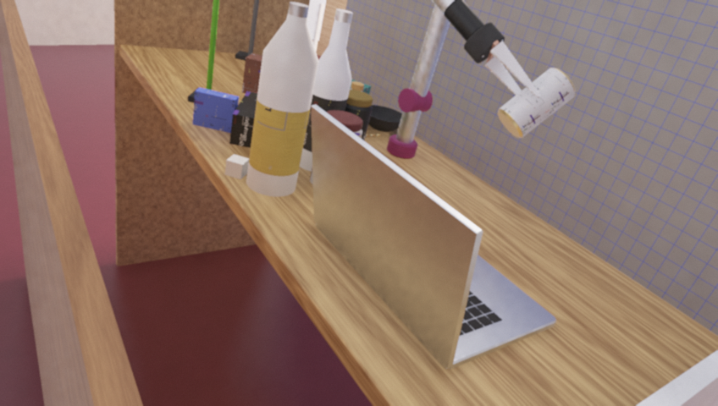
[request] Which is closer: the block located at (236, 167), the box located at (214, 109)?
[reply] the block
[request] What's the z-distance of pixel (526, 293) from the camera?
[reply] about 29.4 inches
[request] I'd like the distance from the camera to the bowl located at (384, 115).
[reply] about 52.7 inches
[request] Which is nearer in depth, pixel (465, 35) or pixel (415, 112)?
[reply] pixel (465, 35)
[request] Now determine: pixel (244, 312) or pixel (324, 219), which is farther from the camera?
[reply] pixel (244, 312)
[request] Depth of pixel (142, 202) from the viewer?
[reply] about 68.0 inches
